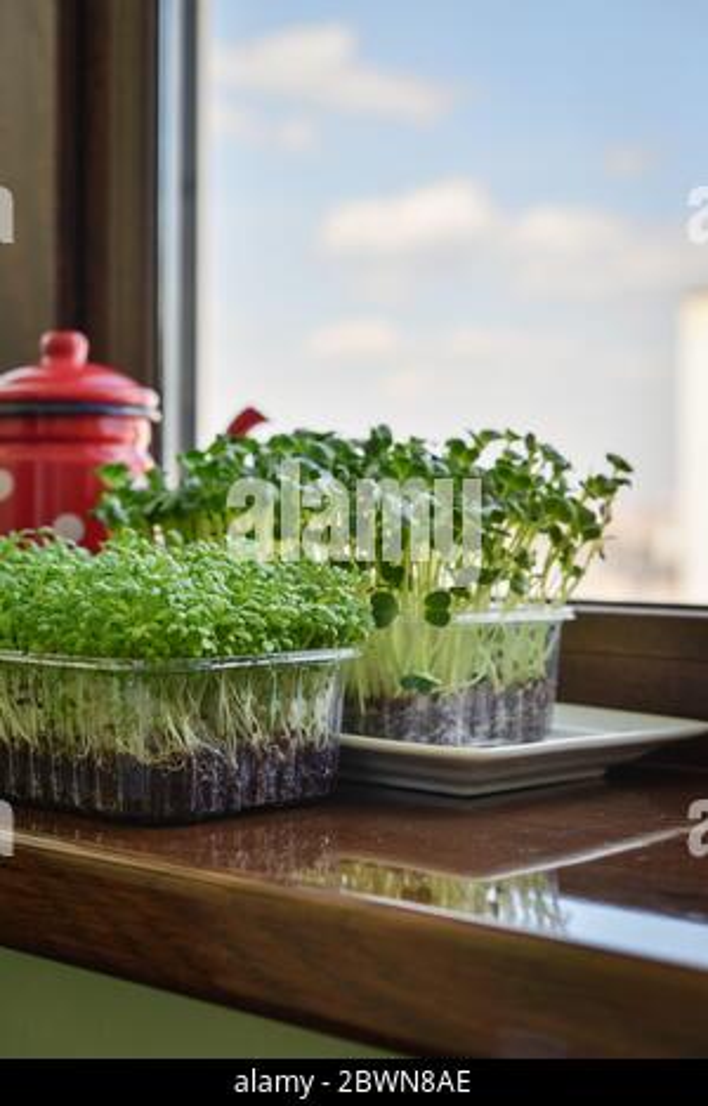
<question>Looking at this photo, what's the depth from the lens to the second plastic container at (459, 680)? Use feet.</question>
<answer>4.0 ft.</answer>
